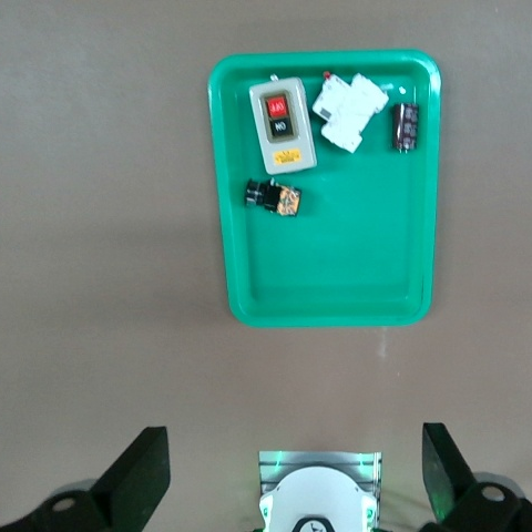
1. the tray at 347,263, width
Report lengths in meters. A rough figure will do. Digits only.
0.26
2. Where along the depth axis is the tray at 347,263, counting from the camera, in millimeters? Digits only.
569
